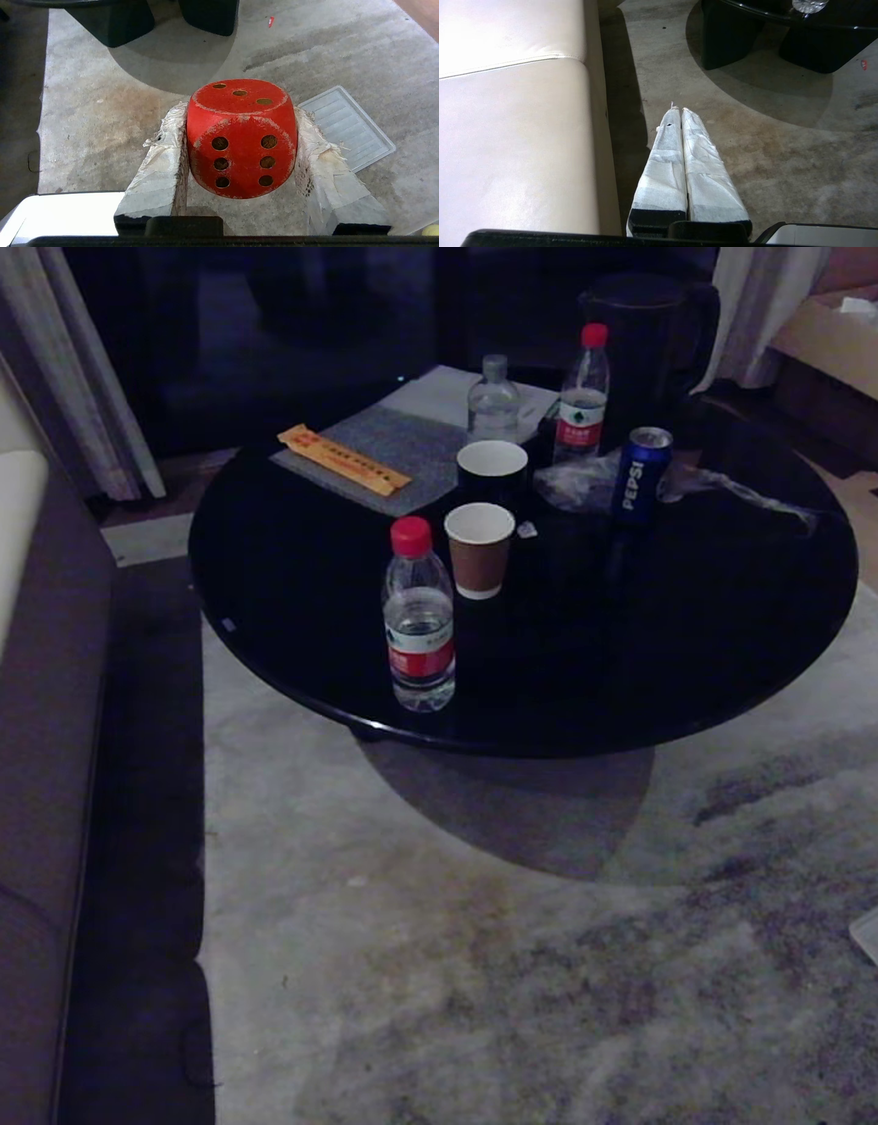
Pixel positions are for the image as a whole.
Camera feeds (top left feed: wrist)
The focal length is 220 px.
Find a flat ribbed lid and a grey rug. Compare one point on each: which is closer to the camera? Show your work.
Flat ribbed lid: pixel (346, 127), depth ≈ 72.1 cm
Grey rug: pixel (102, 102), depth ≈ 86.3 cm
Comparison: 72.1 < 86.3
Closer to the camera: flat ribbed lid
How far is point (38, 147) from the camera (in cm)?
81.2
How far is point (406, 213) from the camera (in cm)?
60.3
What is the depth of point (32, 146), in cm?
81.6
